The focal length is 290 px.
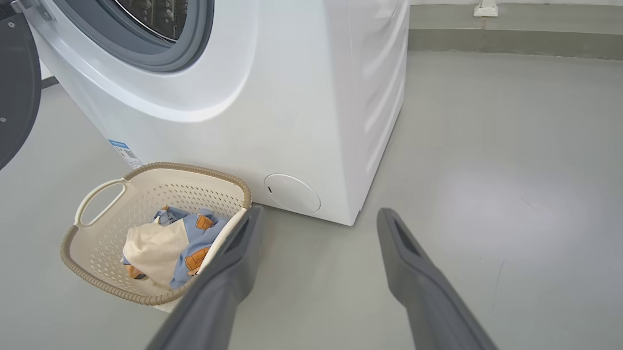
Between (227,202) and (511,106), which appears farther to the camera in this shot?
(511,106)

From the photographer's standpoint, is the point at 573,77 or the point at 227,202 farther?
the point at 573,77

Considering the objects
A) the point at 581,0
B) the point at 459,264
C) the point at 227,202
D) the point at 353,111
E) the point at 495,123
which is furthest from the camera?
the point at 581,0

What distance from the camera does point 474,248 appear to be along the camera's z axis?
18.05 inches

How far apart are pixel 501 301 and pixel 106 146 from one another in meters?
1.06

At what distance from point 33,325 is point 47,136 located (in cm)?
81.1

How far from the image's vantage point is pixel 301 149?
0.40m

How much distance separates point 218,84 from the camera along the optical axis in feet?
1.30

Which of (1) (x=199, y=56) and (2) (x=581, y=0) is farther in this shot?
(2) (x=581, y=0)

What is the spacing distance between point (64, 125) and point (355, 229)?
1.17 meters

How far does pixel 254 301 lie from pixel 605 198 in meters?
0.61

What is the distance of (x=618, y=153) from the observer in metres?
0.53

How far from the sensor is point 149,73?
1.453 feet

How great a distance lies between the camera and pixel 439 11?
98.2cm

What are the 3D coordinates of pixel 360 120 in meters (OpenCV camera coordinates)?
(0.070, -0.077, 0.409)

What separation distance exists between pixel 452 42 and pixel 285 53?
81.7 cm

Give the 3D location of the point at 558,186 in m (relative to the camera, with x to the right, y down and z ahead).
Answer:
(0.445, 0.022, 0.507)

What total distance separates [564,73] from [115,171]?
1244mm

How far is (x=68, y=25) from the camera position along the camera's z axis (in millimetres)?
434

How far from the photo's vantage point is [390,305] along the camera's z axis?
422mm

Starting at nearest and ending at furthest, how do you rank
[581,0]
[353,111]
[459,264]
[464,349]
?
[464,349] < [353,111] < [459,264] < [581,0]

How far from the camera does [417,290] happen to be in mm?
73

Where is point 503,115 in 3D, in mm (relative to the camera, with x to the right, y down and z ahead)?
(452, -140, 669)
